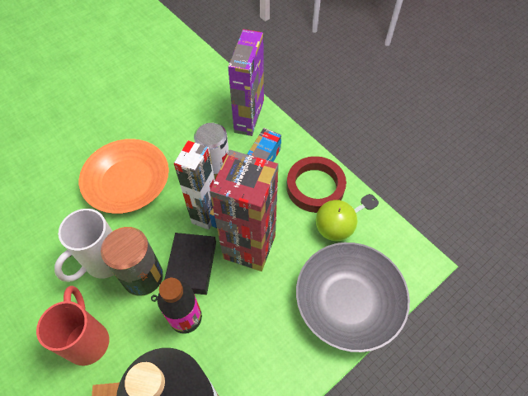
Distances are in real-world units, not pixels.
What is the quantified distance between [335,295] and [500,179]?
1.50m

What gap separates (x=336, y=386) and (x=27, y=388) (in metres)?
1.09

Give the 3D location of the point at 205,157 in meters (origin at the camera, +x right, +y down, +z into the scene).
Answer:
(-0.084, -0.058, 0.661)

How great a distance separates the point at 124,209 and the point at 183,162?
21.0 centimetres

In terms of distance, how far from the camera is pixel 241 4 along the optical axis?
2.51 metres

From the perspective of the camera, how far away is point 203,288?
28.25 inches

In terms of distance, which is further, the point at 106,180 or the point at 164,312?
the point at 106,180

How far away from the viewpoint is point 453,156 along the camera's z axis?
6.523ft

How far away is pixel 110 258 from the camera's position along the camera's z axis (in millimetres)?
639

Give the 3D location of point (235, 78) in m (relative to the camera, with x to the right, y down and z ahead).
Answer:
(-0.048, -0.201, 0.775)

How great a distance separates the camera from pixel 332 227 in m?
0.74

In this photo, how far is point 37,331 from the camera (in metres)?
0.61

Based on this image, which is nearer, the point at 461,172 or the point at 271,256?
the point at 271,256

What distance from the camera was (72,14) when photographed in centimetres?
108.6

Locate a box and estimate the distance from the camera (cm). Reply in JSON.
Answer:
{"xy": [247, 82], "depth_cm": 77.5}

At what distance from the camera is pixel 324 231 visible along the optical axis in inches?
29.52

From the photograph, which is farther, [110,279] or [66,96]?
[66,96]

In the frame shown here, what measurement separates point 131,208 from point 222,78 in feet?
1.17
